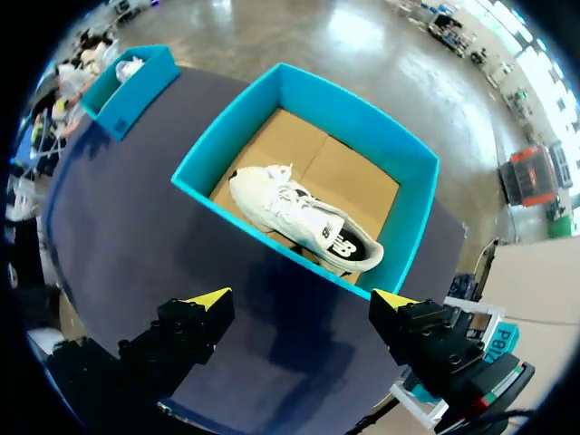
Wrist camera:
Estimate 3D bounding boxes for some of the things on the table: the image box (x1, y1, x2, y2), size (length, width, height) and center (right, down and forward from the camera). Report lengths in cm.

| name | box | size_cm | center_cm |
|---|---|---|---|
| large teal box | [172, 63, 439, 299] | [38.7, 31.1, 13.3] | [5.5, -7.7, 33.2] |

